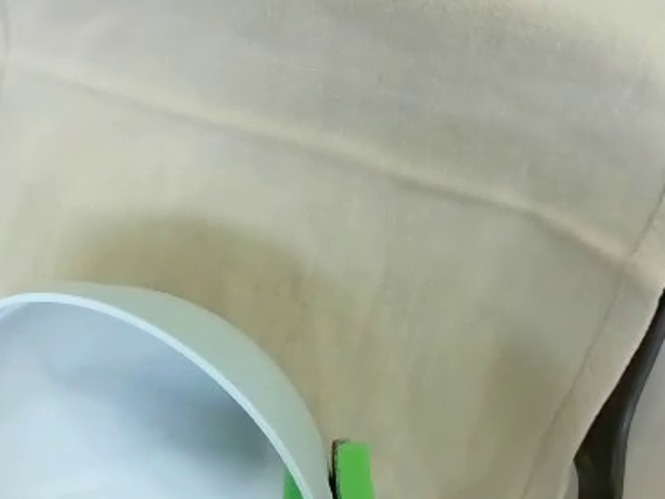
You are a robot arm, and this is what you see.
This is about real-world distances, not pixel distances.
If I drew a straight line from the point at (22, 436) to the point at (396, 169), how long would it be? Use a full sentence. -> The estimated distance from the point at (396, 169) to the point at (22, 436) is 12.7 cm.
how about the point at (631, 489), is it farther than 10 cm from the camera -> Yes.
The point at (284, 284) is how far from the camera? Use a full sentence. -> The distance from the camera to the point at (284, 284) is 18.2 cm.
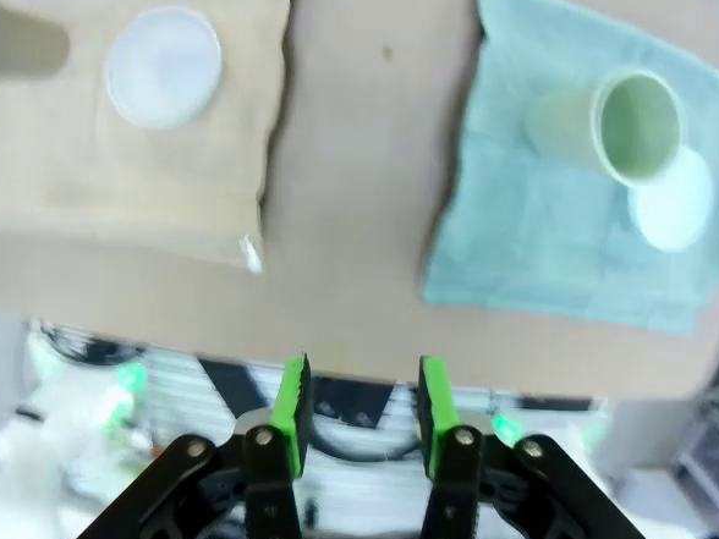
If I drew a straight line from the point at (174, 127) to the point at (537, 231), how long would it be? Use a full sentence. -> The estimated distance from the point at (537, 231) to the point at (174, 127) is 39.5 cm.
how about the point at (596, 456), is it farther than 400 cm from the camera -> No.
The point at (174, 127) is how far from the camera? Use a full sentence. -> The distance from the camera to the point at (174, 127) is 40.9 cm.
